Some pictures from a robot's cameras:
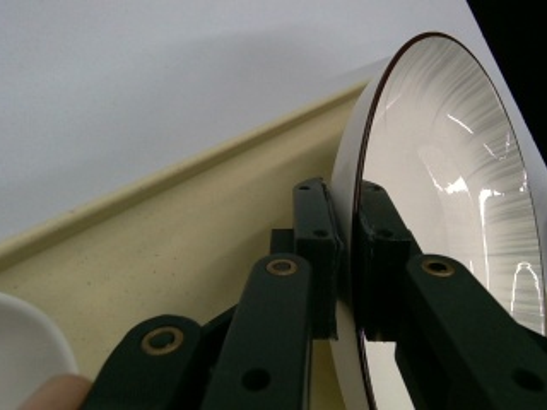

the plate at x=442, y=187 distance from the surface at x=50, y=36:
17 centimetres
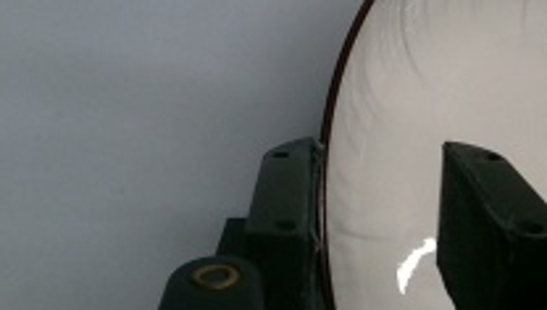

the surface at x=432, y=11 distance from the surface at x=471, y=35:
2 centimetres
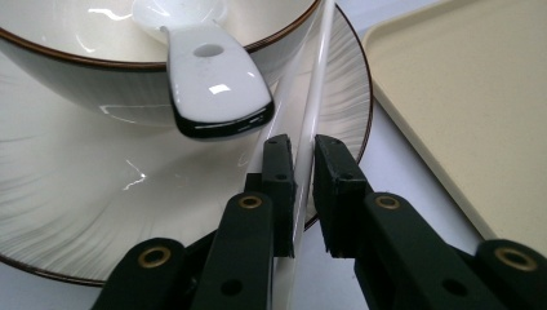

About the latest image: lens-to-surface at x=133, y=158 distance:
13 centimetres
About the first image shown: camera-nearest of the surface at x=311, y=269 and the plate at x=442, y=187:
The surface at x=311, y=269
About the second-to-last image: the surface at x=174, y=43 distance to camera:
14 centimetres
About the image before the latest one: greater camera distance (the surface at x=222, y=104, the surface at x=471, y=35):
The surface at x=471, y=35
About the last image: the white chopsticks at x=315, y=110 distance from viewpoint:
12 centimetres
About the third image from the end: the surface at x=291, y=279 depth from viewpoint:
7 centimetres
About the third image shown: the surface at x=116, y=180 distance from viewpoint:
12 centimetres
